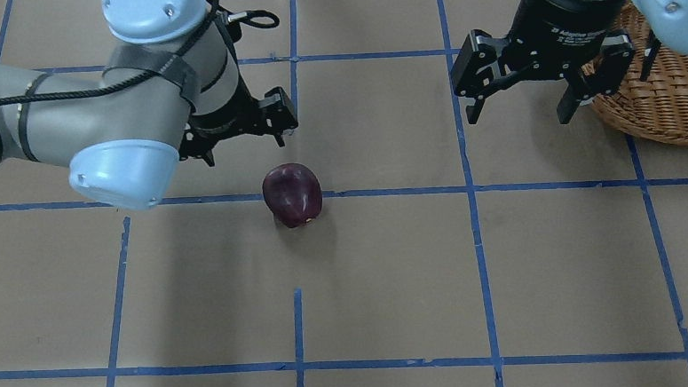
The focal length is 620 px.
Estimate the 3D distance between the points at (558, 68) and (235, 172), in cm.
48.2
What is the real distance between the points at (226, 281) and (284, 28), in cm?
43.5
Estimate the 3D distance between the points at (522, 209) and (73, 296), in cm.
62.6
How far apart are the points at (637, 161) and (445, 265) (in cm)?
32.0
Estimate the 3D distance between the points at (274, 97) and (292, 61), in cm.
32.6
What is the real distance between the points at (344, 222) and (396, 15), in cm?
37.2
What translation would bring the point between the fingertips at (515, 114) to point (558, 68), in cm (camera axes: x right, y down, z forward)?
0.6, -2.8, -8.5
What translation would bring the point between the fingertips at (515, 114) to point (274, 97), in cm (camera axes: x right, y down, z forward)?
-24.4, -2.7, 5.2
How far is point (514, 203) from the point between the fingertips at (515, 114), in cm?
26.6
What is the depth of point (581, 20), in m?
0.475
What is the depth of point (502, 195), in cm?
86.7
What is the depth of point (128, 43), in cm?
49.0
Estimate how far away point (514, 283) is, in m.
0.818
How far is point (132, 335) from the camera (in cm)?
81.1
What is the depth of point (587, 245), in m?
0.832
